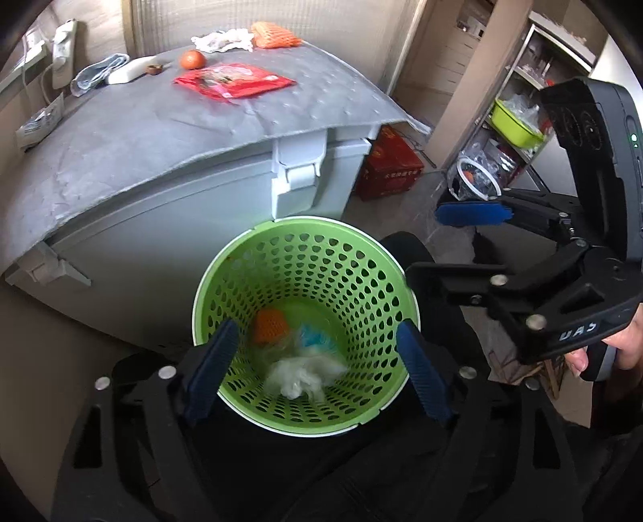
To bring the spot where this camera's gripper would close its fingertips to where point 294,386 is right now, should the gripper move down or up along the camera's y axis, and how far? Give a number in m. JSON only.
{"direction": "down", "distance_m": 0.142}

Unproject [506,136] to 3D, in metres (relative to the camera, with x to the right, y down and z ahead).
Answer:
(0.905, -0.598, 0.805)

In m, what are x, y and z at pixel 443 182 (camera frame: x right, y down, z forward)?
(0.760, -0.480, 1.299)

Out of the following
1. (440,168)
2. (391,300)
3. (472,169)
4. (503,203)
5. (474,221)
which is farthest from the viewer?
(440,168)

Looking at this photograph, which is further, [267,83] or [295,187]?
[295,187]

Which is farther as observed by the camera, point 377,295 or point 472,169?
point 472,169

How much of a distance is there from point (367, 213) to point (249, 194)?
2.933 ft

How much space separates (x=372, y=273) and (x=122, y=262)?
0.331 m

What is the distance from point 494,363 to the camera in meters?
0.870

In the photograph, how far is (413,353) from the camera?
9.4 centimetres

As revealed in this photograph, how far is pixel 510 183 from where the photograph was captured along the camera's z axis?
3.098ft

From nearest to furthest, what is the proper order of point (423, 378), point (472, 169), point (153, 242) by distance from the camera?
point (423, 378), point (153, 242), point (472, 169)

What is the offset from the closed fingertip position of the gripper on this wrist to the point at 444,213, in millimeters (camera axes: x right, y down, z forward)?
(98, -72, 38)

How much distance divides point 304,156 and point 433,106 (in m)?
2.519

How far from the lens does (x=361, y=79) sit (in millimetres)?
241

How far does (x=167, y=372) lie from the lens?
0.069m

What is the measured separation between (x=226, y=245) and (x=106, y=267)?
0.168 m

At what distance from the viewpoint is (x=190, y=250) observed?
287 mm

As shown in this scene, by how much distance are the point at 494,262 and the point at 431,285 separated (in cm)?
125.0

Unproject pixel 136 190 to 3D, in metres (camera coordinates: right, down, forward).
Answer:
(-0.165, -0.066, 0.174)

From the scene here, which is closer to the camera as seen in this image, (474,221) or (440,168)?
(474,221)

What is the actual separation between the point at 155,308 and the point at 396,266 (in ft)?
1.325

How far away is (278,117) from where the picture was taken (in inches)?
6.76

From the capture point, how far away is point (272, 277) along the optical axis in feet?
1.376

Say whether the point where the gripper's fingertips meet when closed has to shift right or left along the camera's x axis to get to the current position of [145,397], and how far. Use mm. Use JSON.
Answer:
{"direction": "left", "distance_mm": 54}

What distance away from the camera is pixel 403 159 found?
0.964m

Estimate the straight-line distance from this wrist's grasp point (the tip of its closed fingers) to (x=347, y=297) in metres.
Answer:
0.302
